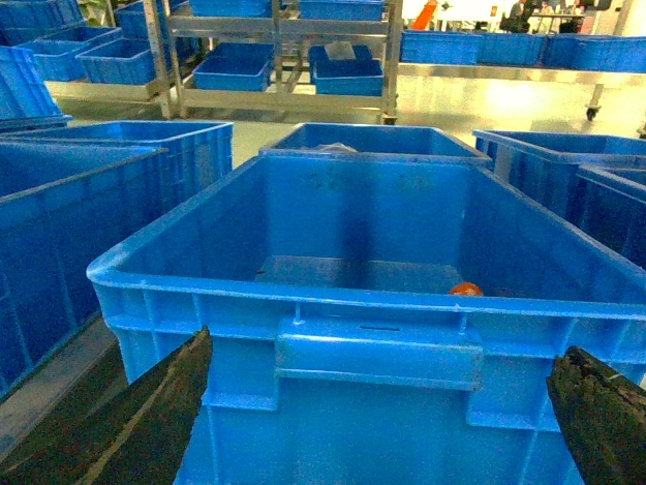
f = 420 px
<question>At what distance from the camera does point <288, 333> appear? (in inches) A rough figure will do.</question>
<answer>8</answer>
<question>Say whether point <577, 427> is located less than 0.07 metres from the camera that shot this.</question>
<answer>no</answer>
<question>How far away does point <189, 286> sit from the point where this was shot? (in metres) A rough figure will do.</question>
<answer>0.21</answer>
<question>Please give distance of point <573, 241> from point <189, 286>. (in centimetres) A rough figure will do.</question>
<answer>27</answer>
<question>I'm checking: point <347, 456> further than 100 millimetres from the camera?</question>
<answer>yes</answer>
